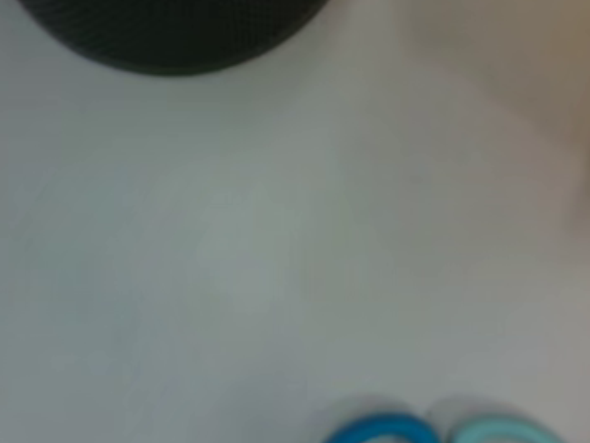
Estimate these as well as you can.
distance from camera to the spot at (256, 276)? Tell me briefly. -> 0.198 m.
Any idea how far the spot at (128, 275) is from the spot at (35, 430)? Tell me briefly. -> My estimate is 0.035 m.
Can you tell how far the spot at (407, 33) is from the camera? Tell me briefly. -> Roughly 0.207 m from the viewpoint.
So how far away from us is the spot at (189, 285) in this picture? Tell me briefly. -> Close to 0.198 m.
